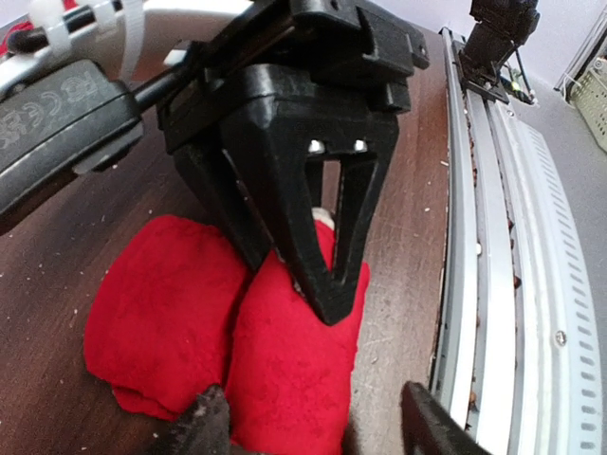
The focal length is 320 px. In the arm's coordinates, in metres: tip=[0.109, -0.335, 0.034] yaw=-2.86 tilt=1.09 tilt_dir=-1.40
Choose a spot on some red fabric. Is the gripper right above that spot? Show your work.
Red fabric: pixel (287, 389)
Where the gripper would land: (315, 399)
Offset right in the picture ≈ -0.010 m
Offset up in the picture ≈ 0.002 m
Picture right, in the arm's axes = (cos(yaw), sin(yaw)) = (cos(-2.86), sin(-2.86)) = (-0.961, -0.278)
Picture up, in the arm's axes = (-sin(yaw), cos(yaw)) = (0.278, -0.961)
Move = offset right · picture right + offset up · picture up = -0.010 · (-0.961, -0.278) + 0.002 · (0.278, -0.961) = (0.010, 0.001) m
New position = tip + move = (0.109, -0.335) + (0.010, 0.001) = (0.119, -0.334) m
Distance to move = √(0.010² + 0.001²) = 0.010 m
Lined up (within 0.02 m)? 0.010 < 0.02, so yes
